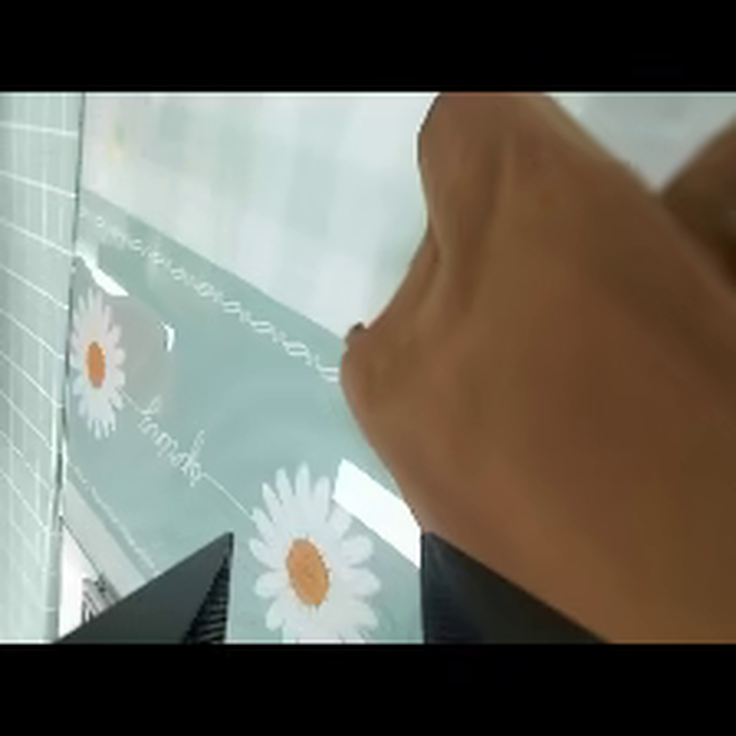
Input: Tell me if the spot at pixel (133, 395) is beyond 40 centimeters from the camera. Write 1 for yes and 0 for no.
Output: 1
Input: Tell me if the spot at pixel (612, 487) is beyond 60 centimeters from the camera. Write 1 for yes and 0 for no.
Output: 0
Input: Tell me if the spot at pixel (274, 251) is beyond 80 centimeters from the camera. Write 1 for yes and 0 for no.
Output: 0
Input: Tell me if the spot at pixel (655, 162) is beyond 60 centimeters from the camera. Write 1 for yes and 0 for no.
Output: 0
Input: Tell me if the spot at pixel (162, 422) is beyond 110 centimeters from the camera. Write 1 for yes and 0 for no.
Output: 0
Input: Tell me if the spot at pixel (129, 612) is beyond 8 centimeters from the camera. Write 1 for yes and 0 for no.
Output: 1
